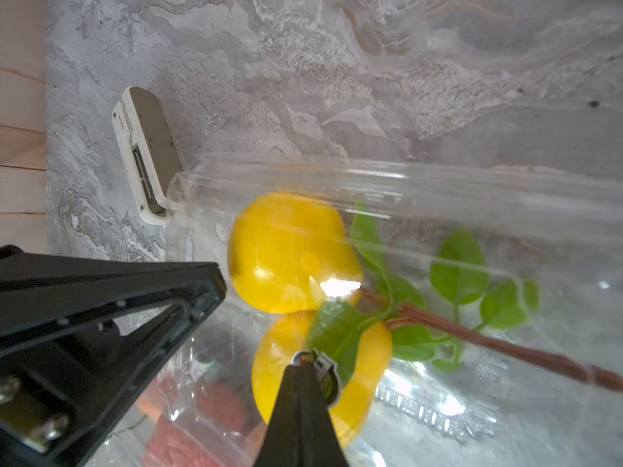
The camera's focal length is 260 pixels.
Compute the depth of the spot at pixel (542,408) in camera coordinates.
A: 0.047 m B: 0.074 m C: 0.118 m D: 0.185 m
C
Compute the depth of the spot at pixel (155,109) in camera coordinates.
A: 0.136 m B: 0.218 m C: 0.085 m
B
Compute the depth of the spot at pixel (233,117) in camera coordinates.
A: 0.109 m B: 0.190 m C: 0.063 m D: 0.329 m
B
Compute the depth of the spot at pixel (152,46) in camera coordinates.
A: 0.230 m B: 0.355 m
A
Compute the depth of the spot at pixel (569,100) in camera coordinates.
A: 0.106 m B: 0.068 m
A
